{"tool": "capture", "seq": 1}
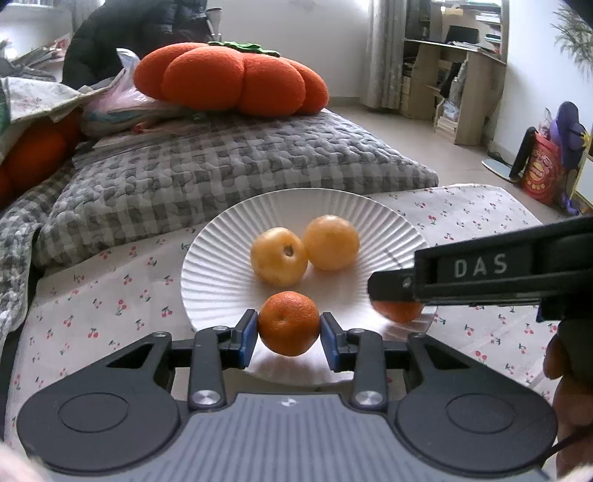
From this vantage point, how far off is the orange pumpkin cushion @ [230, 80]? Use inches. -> approx. 13.3 inches
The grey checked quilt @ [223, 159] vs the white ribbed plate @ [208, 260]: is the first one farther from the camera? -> yes
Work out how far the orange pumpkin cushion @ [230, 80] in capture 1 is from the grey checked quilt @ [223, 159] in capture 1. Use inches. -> approx. 5.3 inches
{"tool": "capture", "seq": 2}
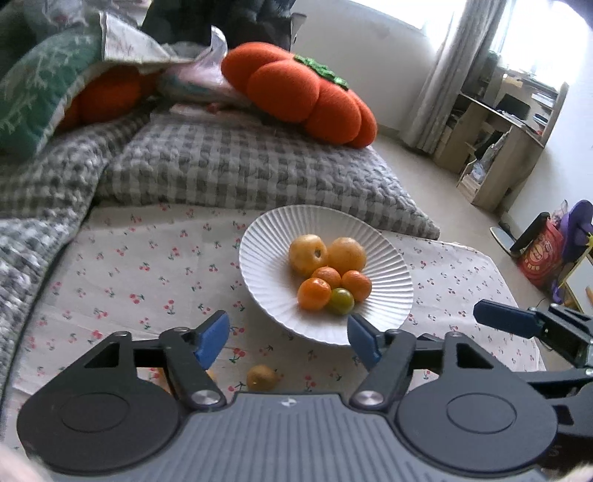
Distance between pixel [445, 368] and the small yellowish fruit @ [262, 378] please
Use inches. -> approx. 7.6 inches
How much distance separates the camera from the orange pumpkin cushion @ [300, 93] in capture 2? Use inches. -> approx. 16.6 inches
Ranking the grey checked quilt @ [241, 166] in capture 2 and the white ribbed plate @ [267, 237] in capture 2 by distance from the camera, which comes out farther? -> the grey checked quilt
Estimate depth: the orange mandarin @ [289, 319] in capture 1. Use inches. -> approx. 5.1 inches
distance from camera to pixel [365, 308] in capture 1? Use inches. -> approx. 8.5 inches
